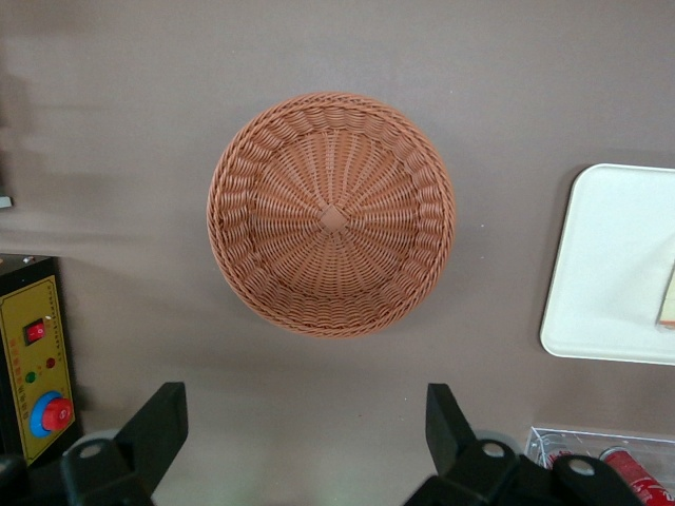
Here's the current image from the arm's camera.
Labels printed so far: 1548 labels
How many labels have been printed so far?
So far, 1548 labels have been printed.
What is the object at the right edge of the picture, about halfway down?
A white rectangular tray.
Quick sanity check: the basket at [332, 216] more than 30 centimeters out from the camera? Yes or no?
yes
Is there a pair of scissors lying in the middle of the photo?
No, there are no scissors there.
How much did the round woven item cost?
Can't tell from the photo.
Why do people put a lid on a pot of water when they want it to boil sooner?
The lid traps heat and steam, so the water warms up faster.
